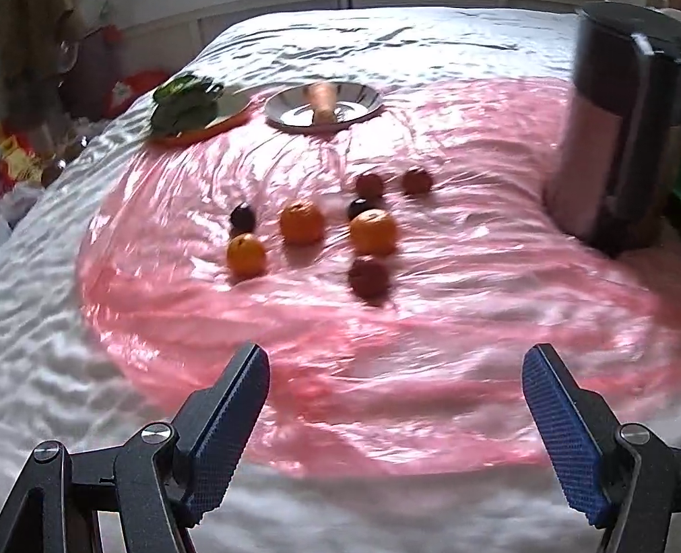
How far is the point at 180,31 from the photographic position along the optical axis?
72.74 inches

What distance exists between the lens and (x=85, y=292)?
35.3 cm

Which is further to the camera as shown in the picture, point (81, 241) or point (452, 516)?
point (81, 241)

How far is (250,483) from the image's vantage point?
0.21 metres

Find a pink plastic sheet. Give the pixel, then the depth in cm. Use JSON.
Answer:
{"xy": [457, 324], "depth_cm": 27.9}

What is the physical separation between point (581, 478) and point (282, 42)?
3.829 feet

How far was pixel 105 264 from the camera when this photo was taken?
38.0cm

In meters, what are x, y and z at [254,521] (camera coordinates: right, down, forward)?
(-0.050, 0.135, 0.196)

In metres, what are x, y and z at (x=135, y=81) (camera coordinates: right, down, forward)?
(-1.118, -0.984, 1.810)

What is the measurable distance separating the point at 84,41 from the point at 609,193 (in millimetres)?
2335

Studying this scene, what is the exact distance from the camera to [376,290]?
322 millimetres

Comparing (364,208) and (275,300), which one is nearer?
(275,300)

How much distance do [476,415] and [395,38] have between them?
40.08 inches

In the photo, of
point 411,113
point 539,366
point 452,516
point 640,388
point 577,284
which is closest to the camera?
point 539,366

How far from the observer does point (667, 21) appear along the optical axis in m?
0.23

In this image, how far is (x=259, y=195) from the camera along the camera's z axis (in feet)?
1.47

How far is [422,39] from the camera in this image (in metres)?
0.94

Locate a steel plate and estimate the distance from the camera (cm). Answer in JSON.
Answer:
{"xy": [289, 108], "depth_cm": 66.3}

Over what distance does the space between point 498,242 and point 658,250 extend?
0.19 m
